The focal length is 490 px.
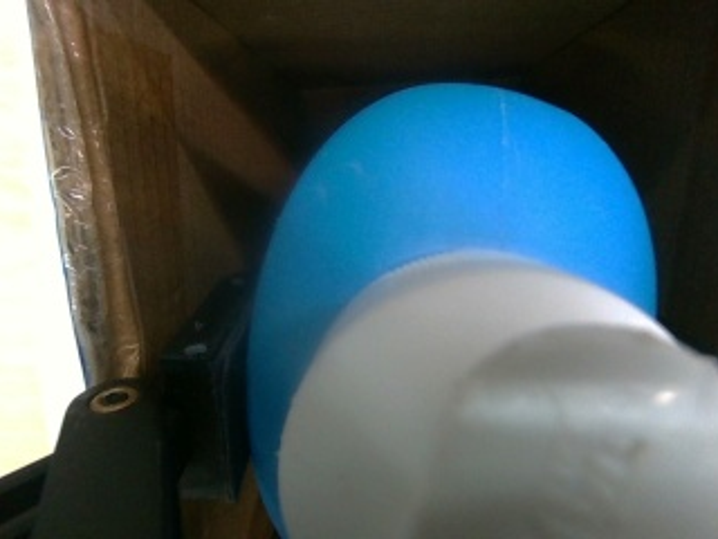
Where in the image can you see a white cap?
[472,362]

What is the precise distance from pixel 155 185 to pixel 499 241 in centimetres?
5.5

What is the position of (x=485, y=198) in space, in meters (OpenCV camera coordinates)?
(0.020, -0.011, 0.076)

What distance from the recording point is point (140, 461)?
0.063 meters

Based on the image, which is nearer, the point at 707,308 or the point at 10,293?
the point at 707,308

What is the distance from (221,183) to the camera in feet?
0.338

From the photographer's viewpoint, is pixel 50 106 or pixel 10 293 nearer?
pixel 50 106

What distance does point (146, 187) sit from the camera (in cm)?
7.7

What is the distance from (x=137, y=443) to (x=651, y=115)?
10.7 centimetres

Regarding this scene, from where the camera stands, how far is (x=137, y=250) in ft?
0.228

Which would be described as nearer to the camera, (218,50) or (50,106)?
(50,106)

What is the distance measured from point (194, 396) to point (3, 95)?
0.243m

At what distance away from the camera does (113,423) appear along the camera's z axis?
0.069 m

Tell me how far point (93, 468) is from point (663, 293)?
0.096 m

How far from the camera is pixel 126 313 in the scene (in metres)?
0.069

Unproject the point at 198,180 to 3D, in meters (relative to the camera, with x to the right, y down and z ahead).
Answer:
(-0.031, -0.017, 0.096)

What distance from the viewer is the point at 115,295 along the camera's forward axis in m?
0.069

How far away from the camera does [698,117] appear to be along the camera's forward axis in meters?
0.084
